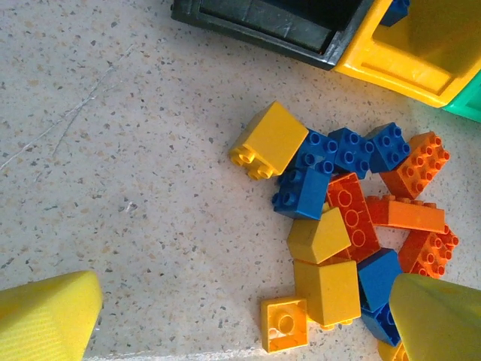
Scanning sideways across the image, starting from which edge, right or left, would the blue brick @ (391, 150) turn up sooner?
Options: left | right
right
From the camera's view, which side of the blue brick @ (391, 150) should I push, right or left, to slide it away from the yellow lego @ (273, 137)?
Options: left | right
left
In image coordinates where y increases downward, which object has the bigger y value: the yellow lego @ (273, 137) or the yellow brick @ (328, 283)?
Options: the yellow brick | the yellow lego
the yellow brick
